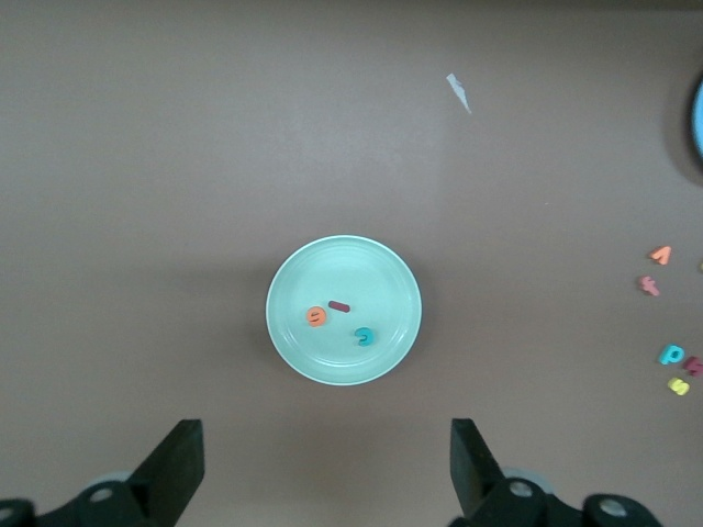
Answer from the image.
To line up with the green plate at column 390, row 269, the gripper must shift right.
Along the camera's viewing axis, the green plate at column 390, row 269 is 551 mm out.
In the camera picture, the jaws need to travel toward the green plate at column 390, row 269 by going up.
